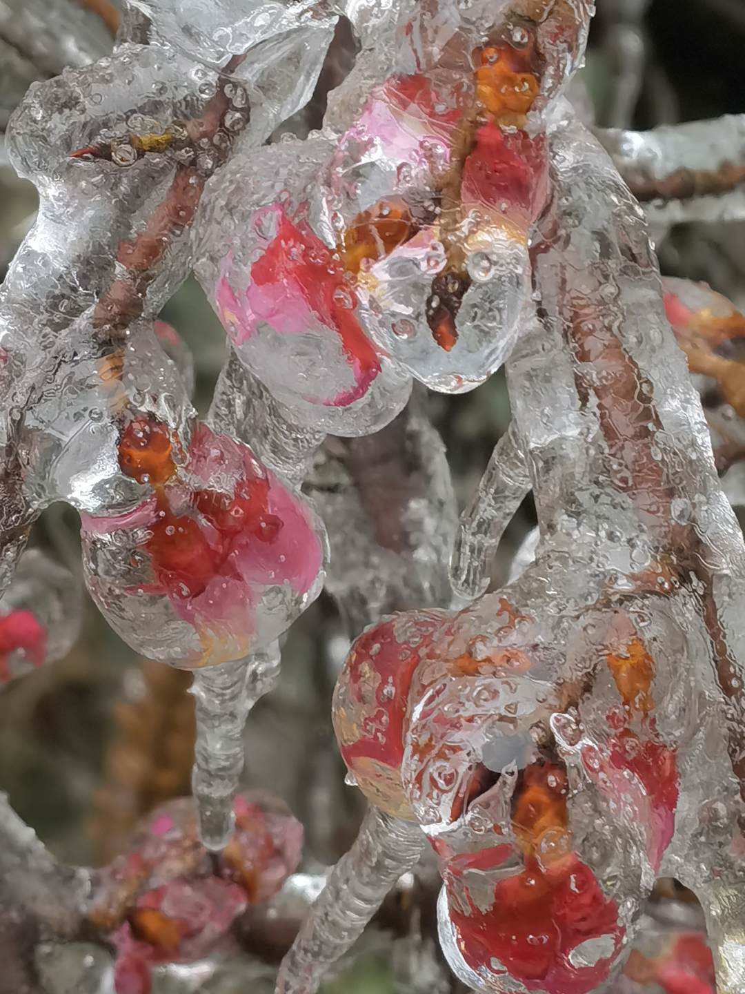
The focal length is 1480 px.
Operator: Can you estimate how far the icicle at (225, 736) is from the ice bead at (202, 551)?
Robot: Looks like 3.0 cm.
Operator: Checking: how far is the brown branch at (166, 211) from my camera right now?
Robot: Approximately 9.9 cm.
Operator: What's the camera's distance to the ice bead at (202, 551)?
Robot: Looks like 10.6 cm.
